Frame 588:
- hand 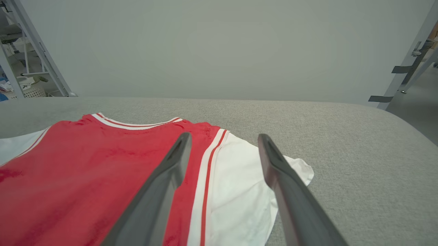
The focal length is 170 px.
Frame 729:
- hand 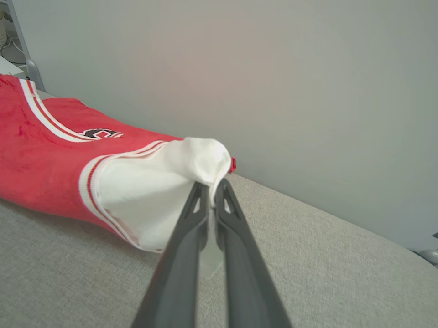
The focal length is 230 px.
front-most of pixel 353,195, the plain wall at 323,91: the plain wall at 323,91
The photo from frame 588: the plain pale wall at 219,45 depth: 48.6 centimeters
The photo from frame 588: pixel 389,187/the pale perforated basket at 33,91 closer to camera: pixel 389,187
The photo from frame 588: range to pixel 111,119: 30.4 centimeters
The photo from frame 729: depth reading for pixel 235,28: 36.9 centimeters
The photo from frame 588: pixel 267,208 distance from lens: 16.6 centimeters
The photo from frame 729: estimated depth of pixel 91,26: 47.8 centimeters
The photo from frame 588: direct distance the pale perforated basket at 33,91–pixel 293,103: 169.2 centimeters
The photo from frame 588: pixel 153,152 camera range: 23.1 centimeters
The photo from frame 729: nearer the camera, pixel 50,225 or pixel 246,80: pixel 50,225
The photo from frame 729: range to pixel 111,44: 48.5 centimeters
